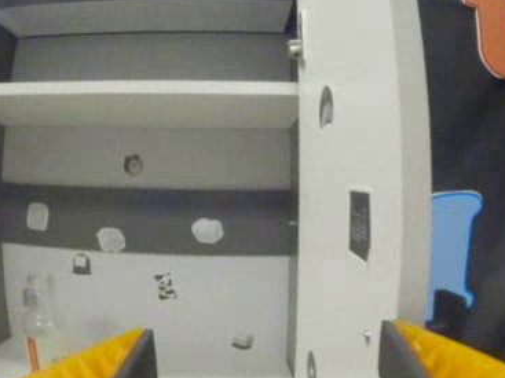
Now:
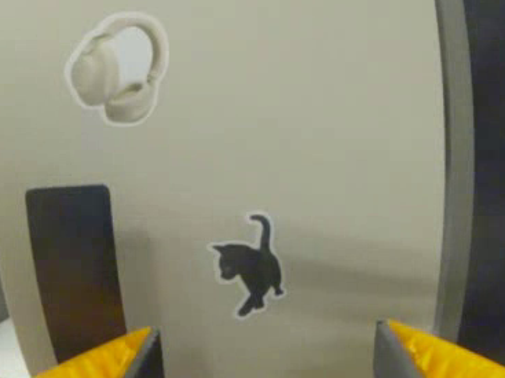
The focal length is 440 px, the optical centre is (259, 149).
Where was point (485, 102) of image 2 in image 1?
hidden
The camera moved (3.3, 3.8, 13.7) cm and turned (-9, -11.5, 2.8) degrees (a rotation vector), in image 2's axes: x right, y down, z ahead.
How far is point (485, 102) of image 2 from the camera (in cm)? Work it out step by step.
Same point in image 1: hidden, so can't triangulate
Estimated depth ≈ 59.6 cm
